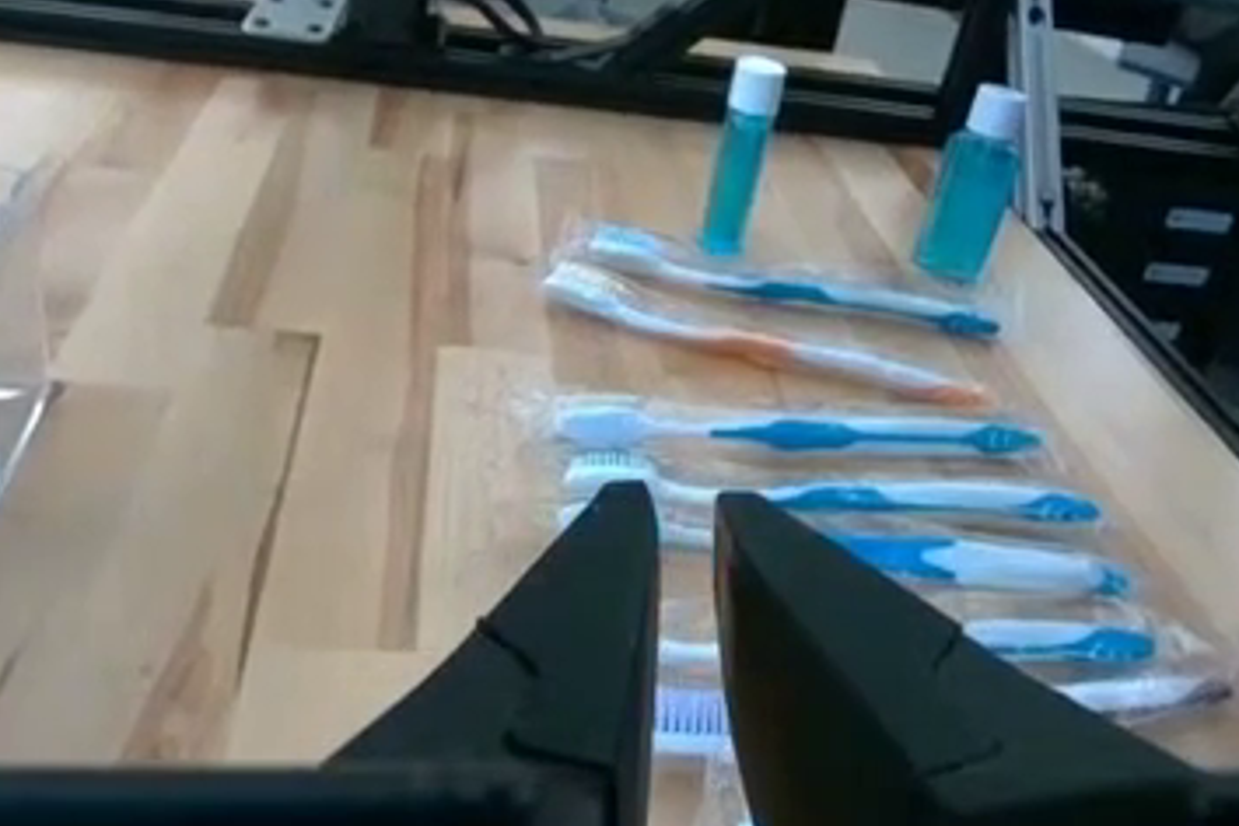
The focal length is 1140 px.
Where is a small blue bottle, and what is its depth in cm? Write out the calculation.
Pixel: (978, 173)
Edge pixels: (949, 279), (1002, 87)
Apparent span = sqrt((1002 - 949)^2 + (279 - 87)^2) = 199 px
Physical span ≈ 9.4 cm
Distance from the camera = focal length * physical span / apparent span = 1140 * 9.4 / 199 = 53.8 cm
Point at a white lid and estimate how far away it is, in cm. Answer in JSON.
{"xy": [761, 78], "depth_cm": 50.3}
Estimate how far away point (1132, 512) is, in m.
0.407
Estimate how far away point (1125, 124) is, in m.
0.748
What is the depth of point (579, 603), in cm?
7.9
